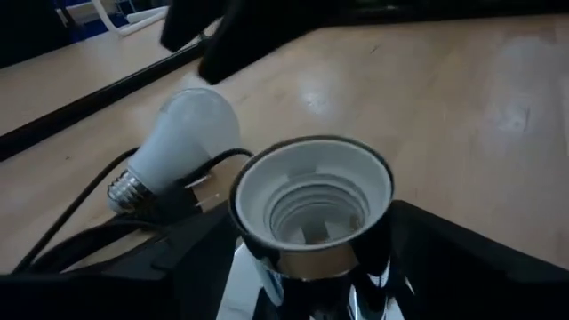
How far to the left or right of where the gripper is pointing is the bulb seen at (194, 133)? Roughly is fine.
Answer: The left-right offset of the bulb seen at (194, 133) with respect to the end effector is 3 inches to the left.
